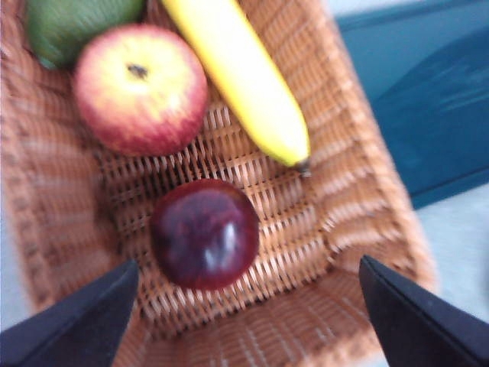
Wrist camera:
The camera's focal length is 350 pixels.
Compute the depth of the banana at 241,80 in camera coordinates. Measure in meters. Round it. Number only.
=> 0.21
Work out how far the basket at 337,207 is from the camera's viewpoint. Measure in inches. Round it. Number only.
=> 9
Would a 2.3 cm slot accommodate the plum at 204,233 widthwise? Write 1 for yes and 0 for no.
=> 0
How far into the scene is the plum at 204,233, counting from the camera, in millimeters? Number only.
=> 167
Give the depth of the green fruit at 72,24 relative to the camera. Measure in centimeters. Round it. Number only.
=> 19
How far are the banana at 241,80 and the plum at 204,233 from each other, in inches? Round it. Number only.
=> 4
